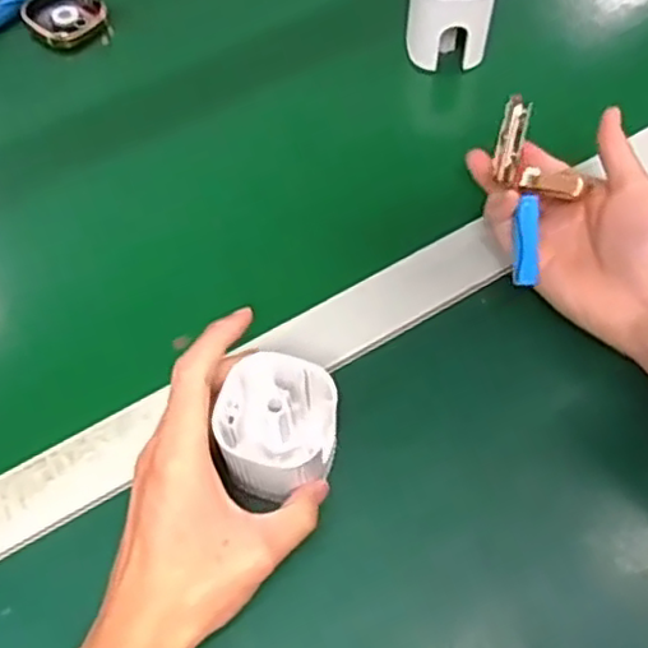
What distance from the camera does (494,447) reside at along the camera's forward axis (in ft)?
1.420

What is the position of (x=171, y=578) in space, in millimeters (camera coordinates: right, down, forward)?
(-65, 109, 337)

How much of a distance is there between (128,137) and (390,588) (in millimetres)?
447

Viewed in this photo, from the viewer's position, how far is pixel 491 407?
1.448ft

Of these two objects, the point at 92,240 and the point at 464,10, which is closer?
the point at 464,10

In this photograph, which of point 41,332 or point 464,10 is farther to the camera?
point 41,332

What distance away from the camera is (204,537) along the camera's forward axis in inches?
13.51

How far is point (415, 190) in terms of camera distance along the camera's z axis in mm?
675

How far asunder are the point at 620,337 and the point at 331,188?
1.110ft

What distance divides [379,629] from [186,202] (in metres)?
0.421

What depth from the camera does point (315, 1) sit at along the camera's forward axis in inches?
26.88

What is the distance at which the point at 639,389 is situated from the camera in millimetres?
442

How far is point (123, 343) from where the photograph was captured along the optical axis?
662 millimetres

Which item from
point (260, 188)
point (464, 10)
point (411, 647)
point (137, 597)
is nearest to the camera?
point (137, 597)

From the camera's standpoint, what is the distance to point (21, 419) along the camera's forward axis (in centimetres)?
61.5

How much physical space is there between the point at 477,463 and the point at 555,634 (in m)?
0.093

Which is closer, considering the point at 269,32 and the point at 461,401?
the point at 461,401

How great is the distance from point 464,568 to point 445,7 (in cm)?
36.1

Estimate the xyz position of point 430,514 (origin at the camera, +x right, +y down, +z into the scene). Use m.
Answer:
(0.057, 0.101, 0.415)

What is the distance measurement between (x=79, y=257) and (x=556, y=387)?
0.405 meters

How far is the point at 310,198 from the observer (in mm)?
693

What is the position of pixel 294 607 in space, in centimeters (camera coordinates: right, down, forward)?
(-1.5, 14.0, 38.5)

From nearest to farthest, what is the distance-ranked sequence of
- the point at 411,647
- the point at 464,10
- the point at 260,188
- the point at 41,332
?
the point at 411,647, the point at 464,10, the point at 41,332, the point at 260,188
